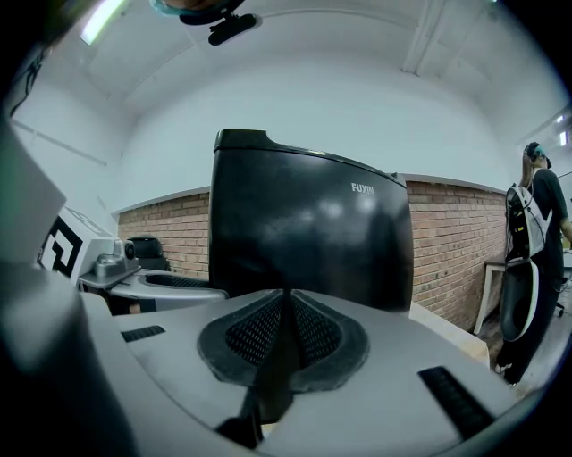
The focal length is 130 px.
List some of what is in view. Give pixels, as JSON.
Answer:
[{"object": "backpack", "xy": [527, 251]}]

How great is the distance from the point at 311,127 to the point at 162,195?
1204 mm

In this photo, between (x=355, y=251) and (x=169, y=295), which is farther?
(x=355, y=251)

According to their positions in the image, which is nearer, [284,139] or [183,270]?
[284,139]

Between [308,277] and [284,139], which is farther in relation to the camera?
[284,139]

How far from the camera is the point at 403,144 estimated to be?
0.62 metres

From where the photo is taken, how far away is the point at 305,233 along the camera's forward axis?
0.459 ft

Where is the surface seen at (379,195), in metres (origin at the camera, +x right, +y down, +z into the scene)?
(0.133, -0.041, 0.170)

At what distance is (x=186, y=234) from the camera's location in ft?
3.03

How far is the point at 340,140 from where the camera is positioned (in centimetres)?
67.3

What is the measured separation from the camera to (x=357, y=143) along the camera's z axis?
2.160 feet

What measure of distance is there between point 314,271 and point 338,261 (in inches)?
1.21

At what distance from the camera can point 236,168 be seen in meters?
0.13

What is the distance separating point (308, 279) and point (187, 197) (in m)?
1.21

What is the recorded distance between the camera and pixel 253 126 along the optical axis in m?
0.77

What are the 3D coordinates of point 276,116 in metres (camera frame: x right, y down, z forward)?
(-0.066, -0.713, 0.750)

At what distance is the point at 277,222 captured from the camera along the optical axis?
0.14 m

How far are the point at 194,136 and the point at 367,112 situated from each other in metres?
1.29
